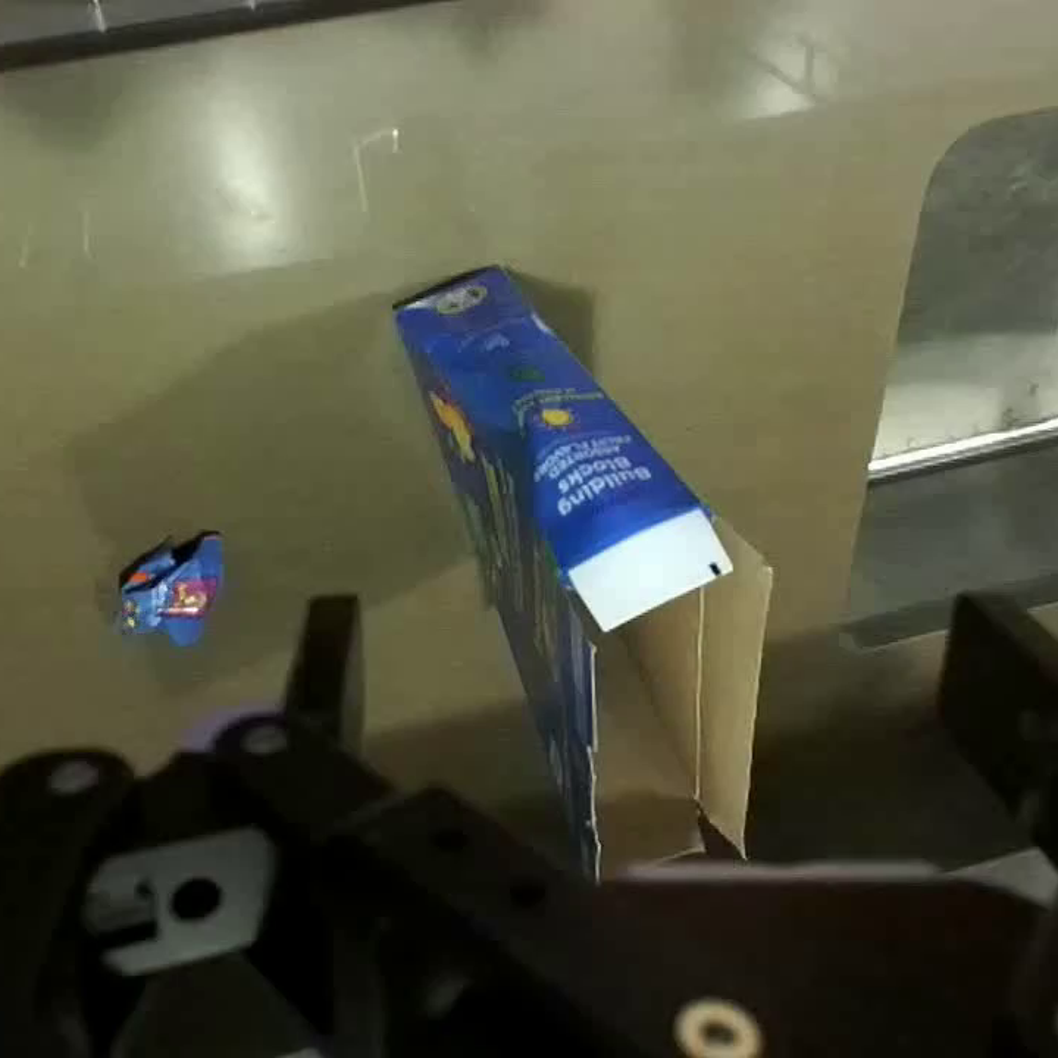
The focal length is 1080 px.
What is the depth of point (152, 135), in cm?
46.3
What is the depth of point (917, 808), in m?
0.919
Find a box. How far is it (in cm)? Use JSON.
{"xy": [623, 578], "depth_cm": 36.3}
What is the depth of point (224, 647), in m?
0.649
